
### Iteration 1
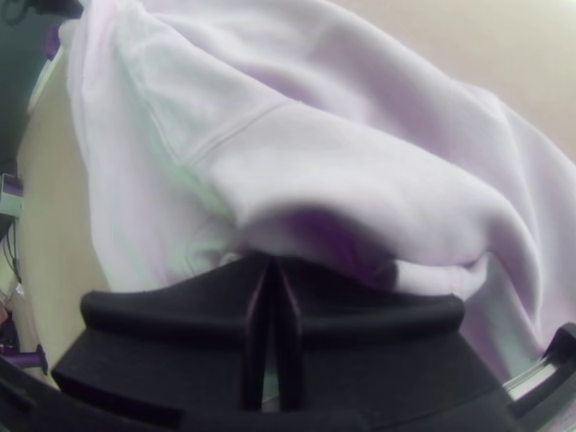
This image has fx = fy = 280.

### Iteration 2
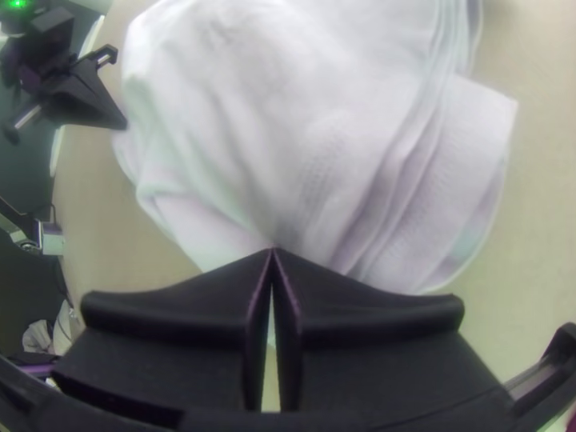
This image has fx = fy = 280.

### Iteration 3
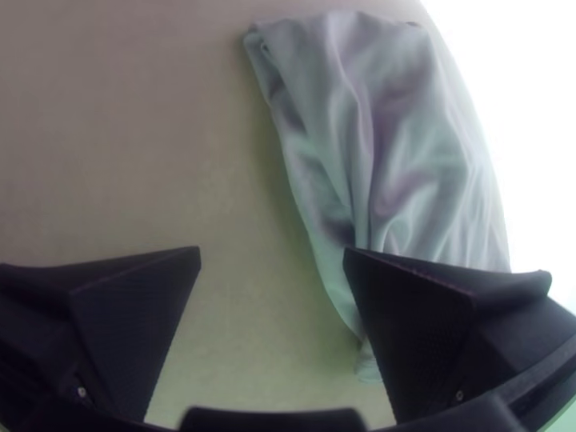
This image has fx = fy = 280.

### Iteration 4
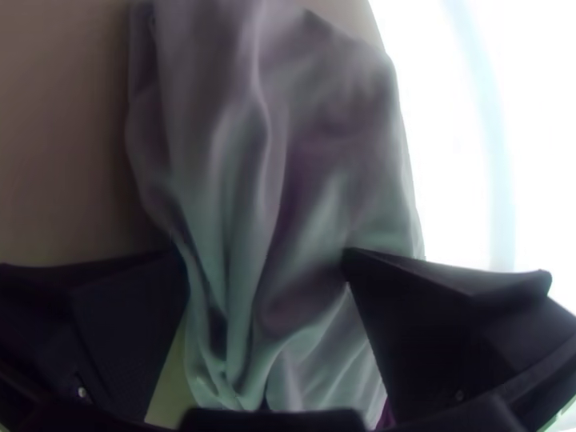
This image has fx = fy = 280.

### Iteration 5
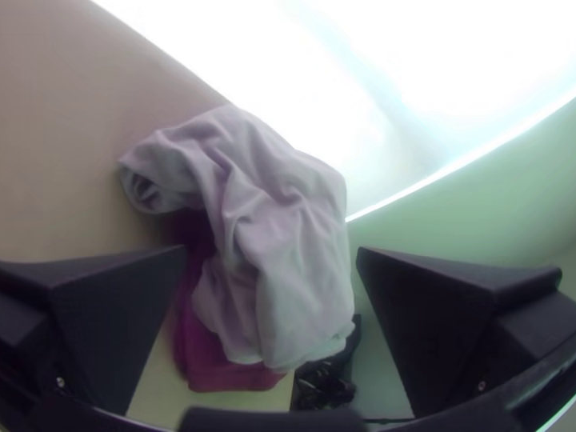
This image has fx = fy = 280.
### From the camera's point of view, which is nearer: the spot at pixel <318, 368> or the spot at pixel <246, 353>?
The spot at pixel <246, 353>.

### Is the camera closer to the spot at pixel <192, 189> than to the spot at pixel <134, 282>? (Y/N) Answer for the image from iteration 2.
Y.

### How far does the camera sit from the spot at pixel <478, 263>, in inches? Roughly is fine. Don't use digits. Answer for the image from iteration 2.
Four inches.

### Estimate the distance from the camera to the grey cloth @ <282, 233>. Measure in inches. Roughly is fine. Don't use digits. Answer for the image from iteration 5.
Seven inches.

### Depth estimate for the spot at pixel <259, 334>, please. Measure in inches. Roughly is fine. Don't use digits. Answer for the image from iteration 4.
Three inches.

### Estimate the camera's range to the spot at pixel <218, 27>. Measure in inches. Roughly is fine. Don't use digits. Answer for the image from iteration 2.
Four inches.

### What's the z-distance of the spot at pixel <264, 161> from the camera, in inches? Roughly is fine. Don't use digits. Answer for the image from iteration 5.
Nine inches.

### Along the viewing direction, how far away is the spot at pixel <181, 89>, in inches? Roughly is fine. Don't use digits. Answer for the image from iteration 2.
Four inches.

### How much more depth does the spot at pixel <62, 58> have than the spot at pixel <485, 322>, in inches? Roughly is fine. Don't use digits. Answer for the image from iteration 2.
Three inches.

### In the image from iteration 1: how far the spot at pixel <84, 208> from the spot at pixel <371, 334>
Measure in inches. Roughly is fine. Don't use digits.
Eleven inches.

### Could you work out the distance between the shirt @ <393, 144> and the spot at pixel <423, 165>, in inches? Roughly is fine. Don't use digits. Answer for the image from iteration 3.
One inch.

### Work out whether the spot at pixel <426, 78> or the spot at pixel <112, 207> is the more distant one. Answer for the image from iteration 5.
The spot at pixel <426, 78>.

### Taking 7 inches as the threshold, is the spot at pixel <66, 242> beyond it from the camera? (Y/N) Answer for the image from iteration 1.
Y.

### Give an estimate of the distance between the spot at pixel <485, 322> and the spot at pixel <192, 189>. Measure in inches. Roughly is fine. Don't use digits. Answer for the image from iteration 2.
Six inches.

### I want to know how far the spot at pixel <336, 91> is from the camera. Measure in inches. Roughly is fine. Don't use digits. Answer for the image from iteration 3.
Six inches.

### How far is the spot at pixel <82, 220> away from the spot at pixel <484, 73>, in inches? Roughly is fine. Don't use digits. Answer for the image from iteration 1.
Thirteen inches.

